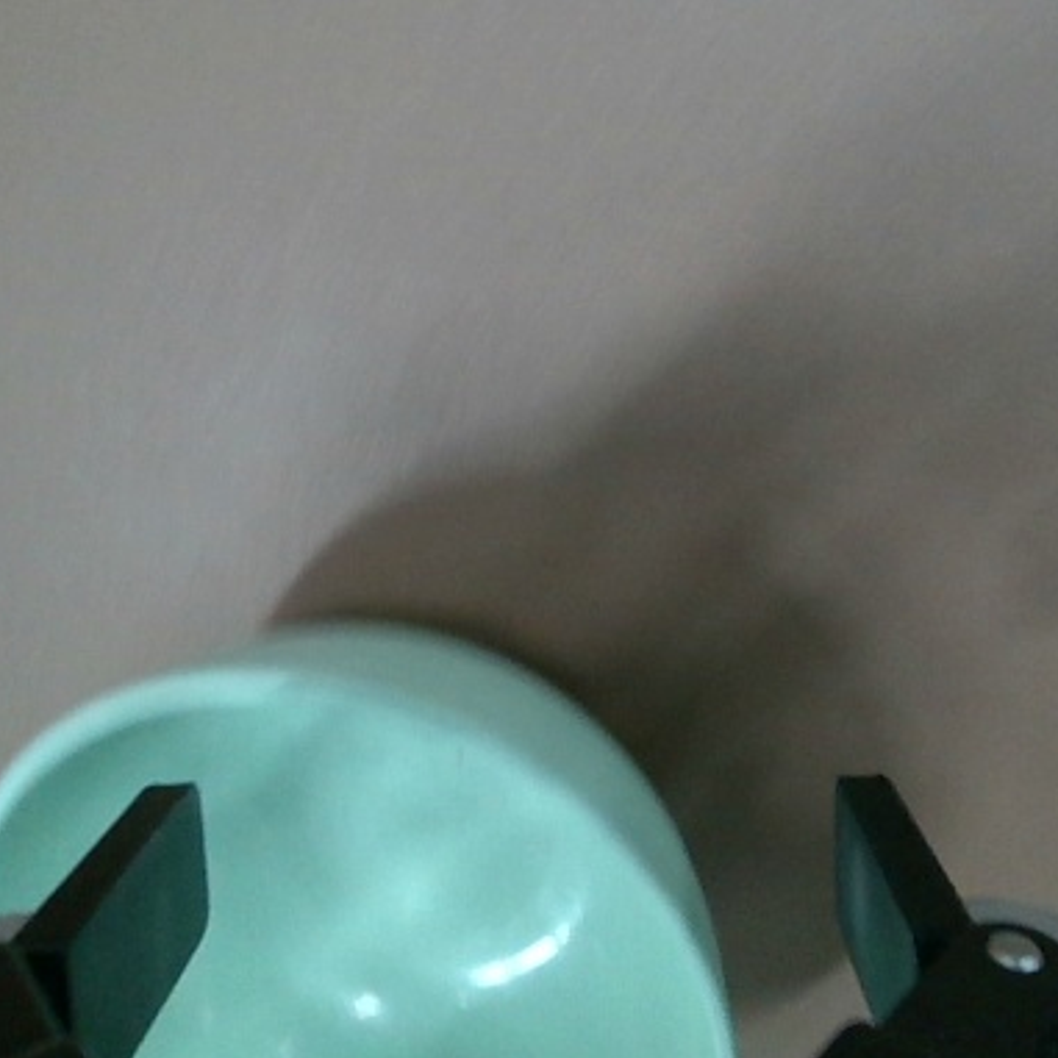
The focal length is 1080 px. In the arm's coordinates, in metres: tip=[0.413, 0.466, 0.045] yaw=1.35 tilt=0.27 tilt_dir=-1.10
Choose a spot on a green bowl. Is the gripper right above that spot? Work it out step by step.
Green bowl: pixel (451, 876)
Going straight down, the gripper lands at: (535, 765)
Offset right in the image ≈ -0.026 m
Offset up in the image ≈ -0.050 m
Image right, in the arm's axes = (cos(yaw), sin(yaw)) = (cos(1.35), sin(1.35)) = (0.219, 0.976)
Image up, in the arm's axes = (-sin(yaw), cos(yaw)) = (-0.976, 0.219)
Move = offset right × image right + offset up × image up = -0.026 × (0.219, 0.976) + (-0.050) × (-0.976, 0.219) = (0.043, -0.036) m
Target = tip + move = (0.413, 0.466) + (0.043, -0.036) = (0.456, 0.430) m
Distance to move = √(0.043² + (-0.036)²) = 0.056 m
Lined up (within 0.02 m)? 0.056 ≥ 0.02, so no
